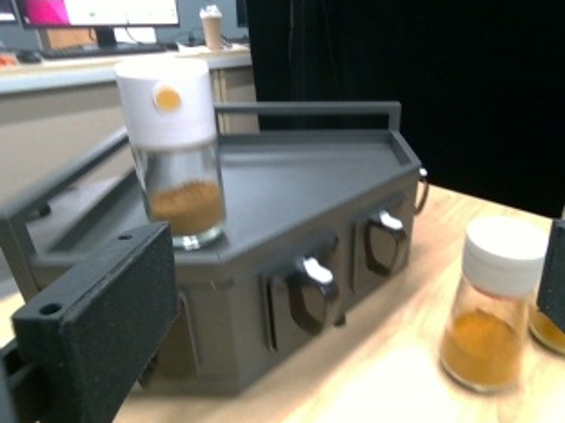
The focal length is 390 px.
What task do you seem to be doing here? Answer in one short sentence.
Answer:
I seem to be moving spice jars to or from a dark grey rack.
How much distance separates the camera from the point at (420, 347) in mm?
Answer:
Its depth is about 359 millimetres.
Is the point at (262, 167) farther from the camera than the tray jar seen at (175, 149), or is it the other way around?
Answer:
The point at (262, 167) is the farther one.
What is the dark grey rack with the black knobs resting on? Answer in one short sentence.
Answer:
It is resting on a light wooden table.
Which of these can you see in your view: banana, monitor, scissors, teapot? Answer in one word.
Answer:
Monitor
